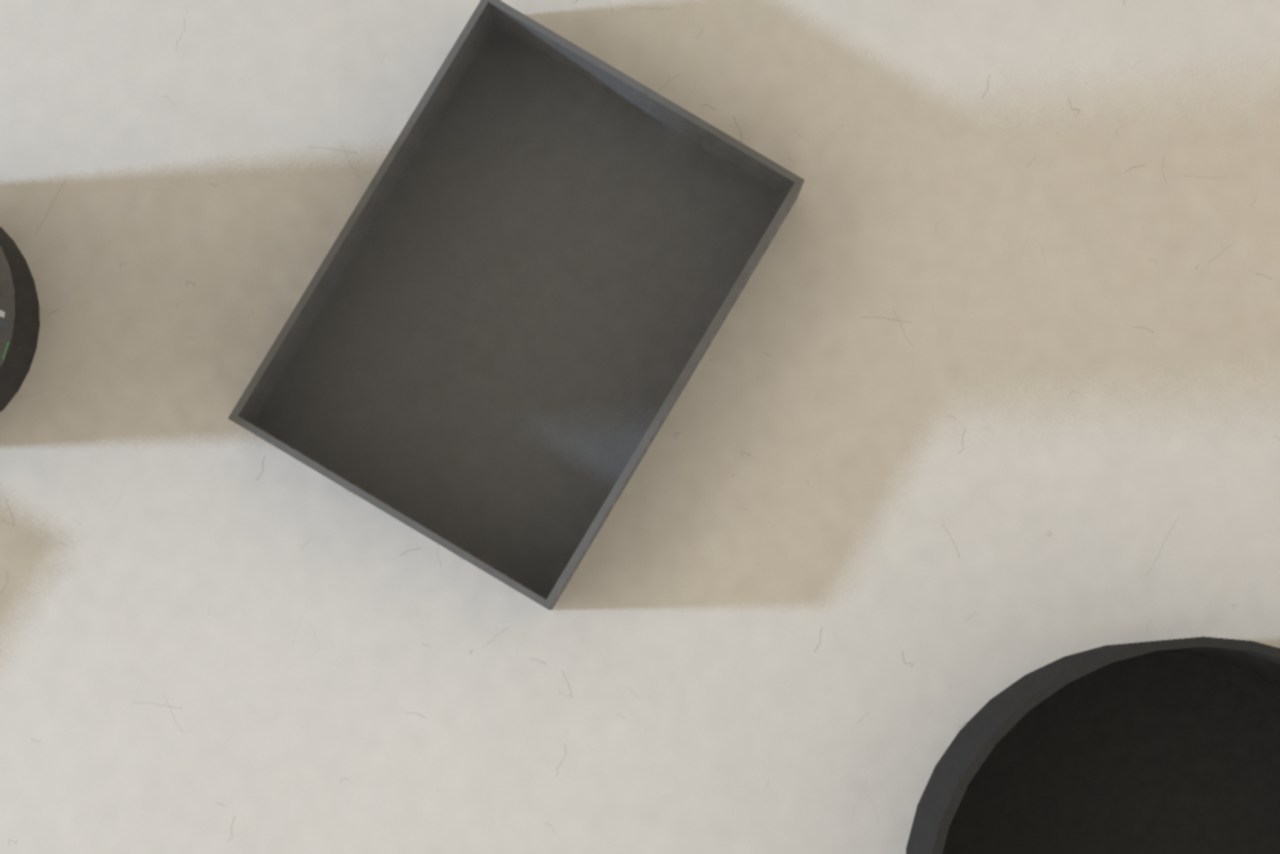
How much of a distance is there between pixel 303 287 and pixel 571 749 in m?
0.179

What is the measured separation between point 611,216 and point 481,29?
76 millimetres

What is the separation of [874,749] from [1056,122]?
219mm

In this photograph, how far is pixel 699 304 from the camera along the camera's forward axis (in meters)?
0.984

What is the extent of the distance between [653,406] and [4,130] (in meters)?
0.238

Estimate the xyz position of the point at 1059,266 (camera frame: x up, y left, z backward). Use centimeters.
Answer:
(5.4, -14.1, -98.8)

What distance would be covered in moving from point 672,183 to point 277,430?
0.511ft

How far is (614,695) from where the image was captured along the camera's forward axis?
3.213 ft

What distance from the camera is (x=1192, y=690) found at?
38.41 inches

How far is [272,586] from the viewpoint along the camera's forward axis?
3.219ft

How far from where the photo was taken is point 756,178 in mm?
983

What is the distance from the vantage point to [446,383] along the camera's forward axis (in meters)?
0.982

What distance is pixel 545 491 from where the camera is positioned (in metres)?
0.980

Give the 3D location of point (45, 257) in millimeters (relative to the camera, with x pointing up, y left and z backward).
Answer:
(57, 200, -988)

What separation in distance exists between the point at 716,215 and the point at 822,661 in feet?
0.503

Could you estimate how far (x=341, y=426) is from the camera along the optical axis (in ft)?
3.220

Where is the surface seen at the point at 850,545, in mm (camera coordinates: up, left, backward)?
(-40, -70, -982)

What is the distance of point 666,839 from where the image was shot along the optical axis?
976mm
